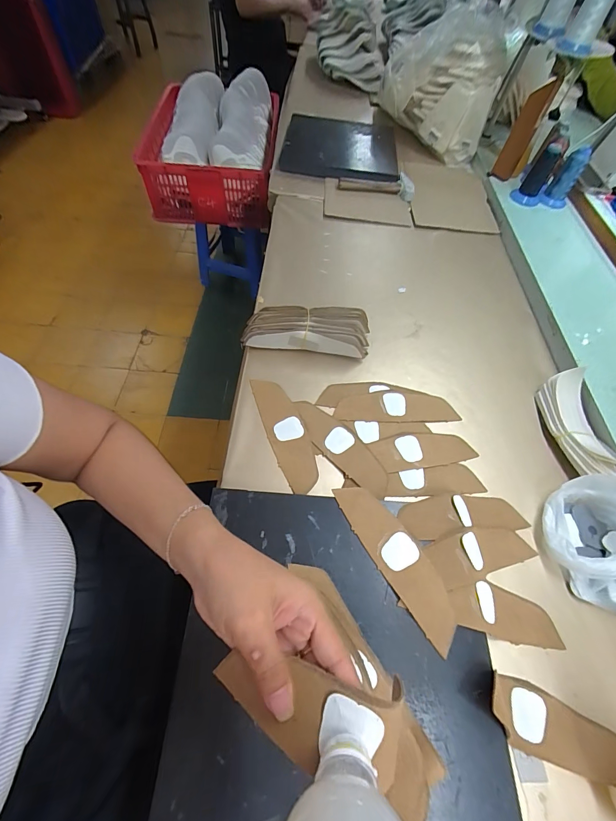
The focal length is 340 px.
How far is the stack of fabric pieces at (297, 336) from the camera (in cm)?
54.2
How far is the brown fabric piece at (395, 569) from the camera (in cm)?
38.0
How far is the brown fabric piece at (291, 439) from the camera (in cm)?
47.7
